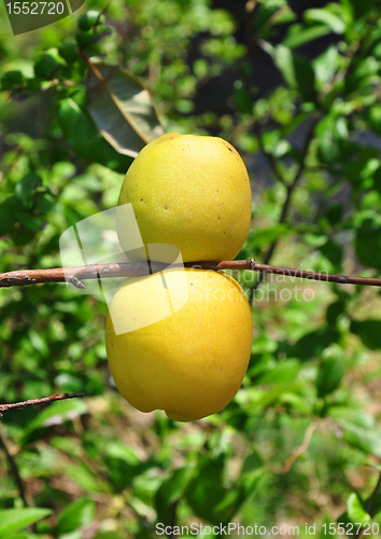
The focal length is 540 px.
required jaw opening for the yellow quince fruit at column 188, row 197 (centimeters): 4.2
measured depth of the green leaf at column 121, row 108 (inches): 8.4
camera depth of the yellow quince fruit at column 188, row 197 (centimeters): 16.4
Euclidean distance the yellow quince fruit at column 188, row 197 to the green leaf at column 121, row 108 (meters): 0.069
